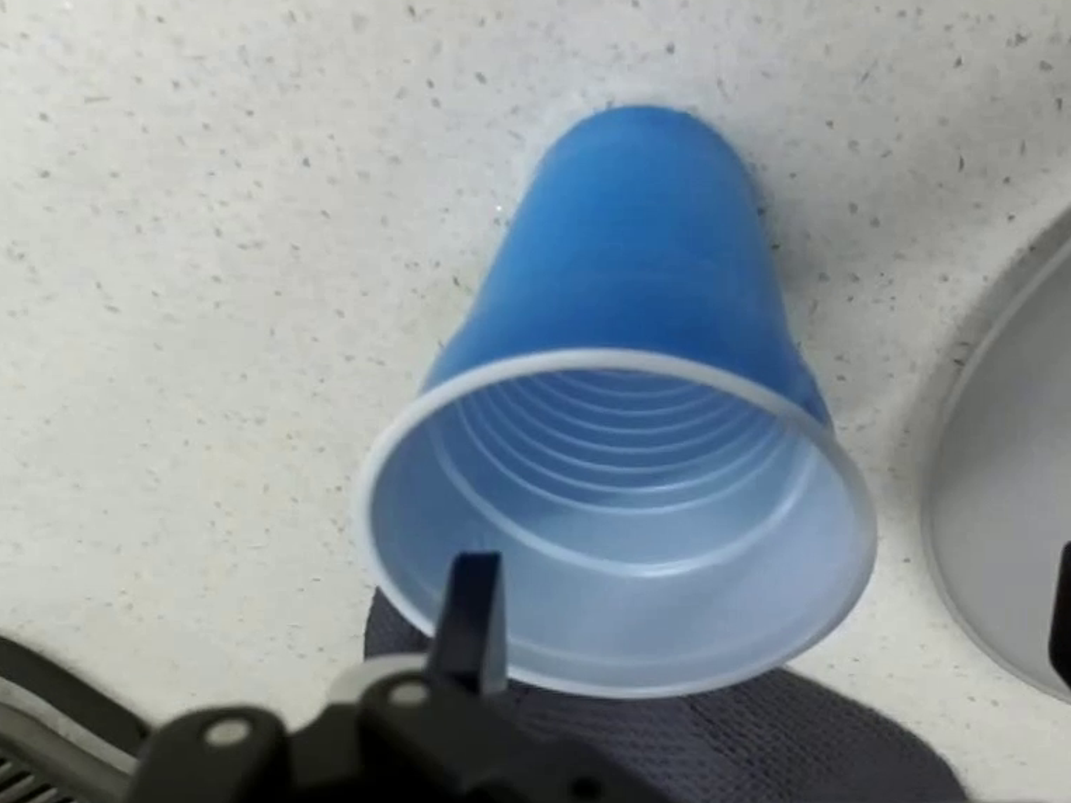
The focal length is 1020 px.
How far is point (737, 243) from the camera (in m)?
0.206
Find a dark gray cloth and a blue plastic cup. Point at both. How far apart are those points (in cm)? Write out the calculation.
Dark gray cloth: pixel (768, 741), depth ≈ 38.0 cm
Blue plastic cup: pixel (612, 447), depth ≈ 24.4 cm
Gap across the image ≈ 12.2 cm
Depth gap = 38.0 - 24.4 = 13.6 cm
Total distance = √(gap across the image² + depth gap²) = √(12.2² + 13.6²) = 18.3 cm
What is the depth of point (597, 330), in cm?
15.7
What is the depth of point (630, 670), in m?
0.217
